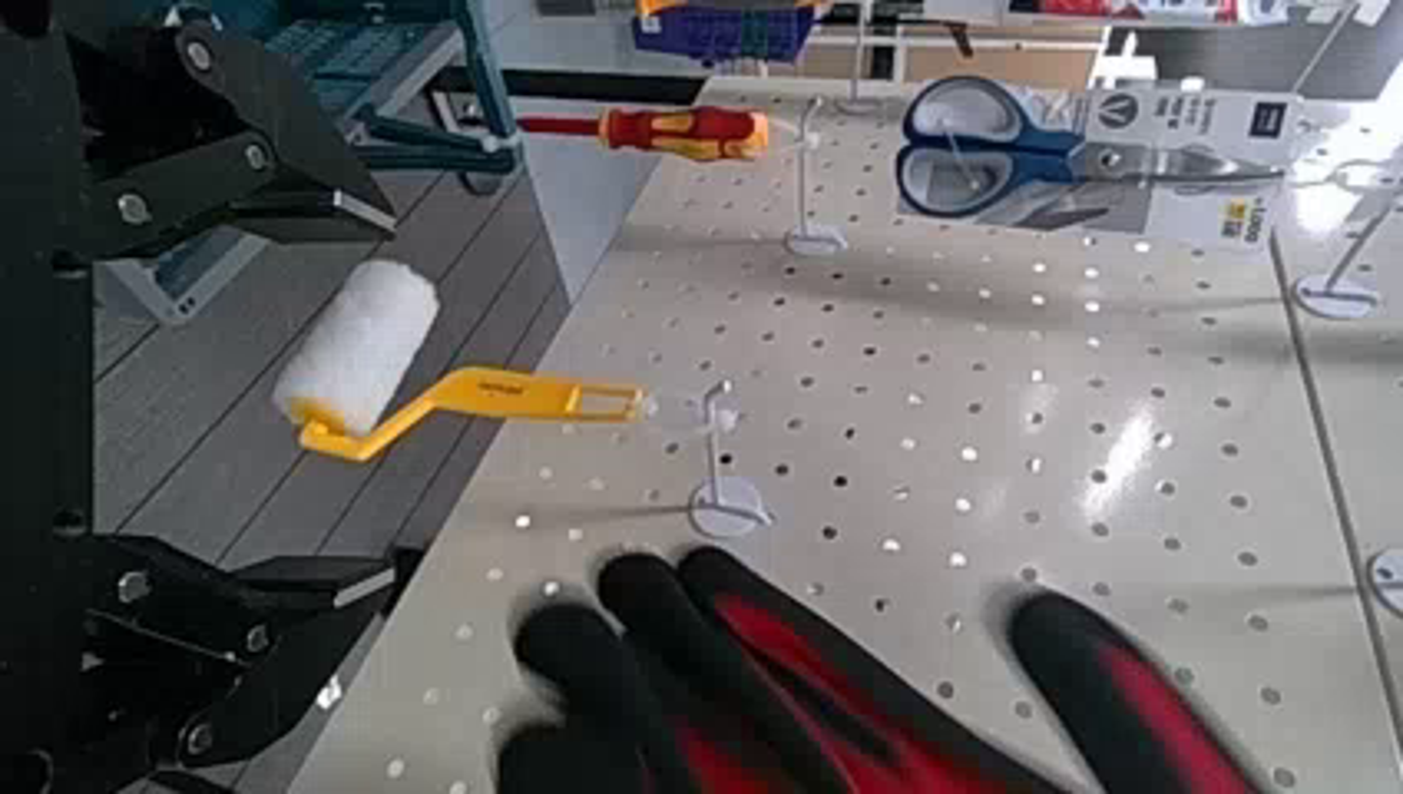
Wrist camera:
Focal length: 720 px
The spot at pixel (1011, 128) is 9.1 centimeters above the shelf.
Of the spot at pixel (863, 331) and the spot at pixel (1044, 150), the spot at pixel (863, 331) is lower.
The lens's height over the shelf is 29.8 centimeters.
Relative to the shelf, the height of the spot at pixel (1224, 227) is 6.5 centimeters.
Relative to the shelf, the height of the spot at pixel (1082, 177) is 7.7 centimeters.
